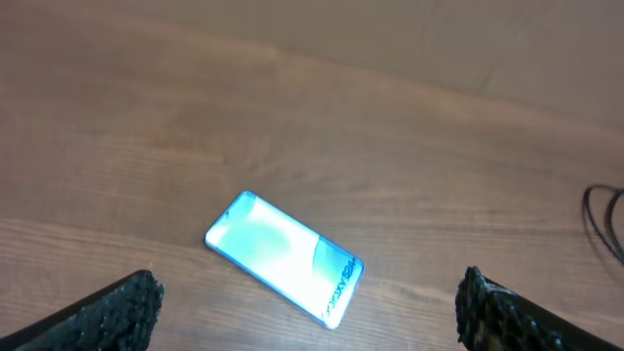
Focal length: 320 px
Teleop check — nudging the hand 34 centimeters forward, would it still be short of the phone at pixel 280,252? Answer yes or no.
No.

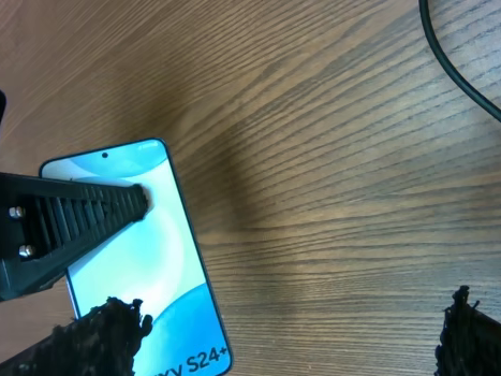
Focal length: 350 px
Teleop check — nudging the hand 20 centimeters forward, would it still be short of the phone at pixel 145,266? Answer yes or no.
No.

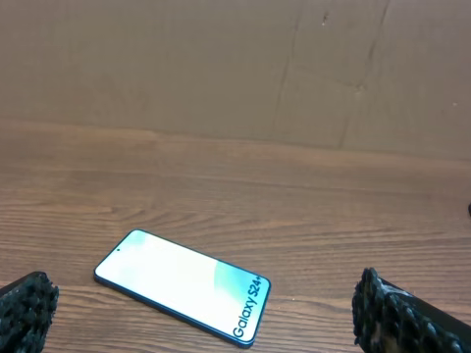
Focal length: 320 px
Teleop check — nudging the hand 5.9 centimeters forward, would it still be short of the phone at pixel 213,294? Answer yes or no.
Yes.

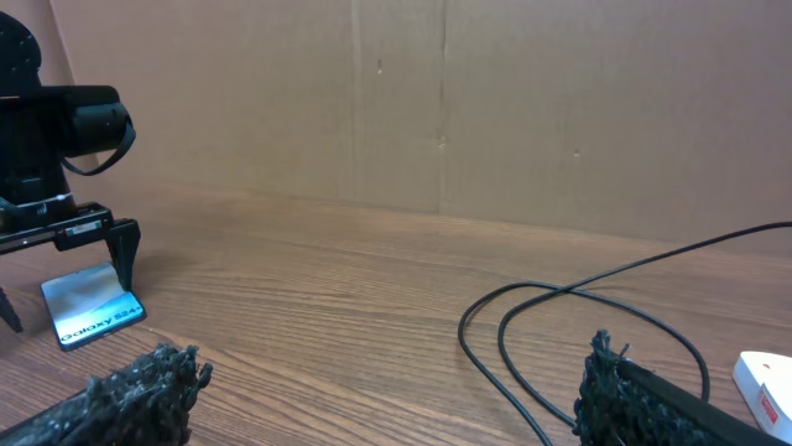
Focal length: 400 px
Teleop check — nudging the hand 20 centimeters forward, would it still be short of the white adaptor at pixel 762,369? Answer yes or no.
No.

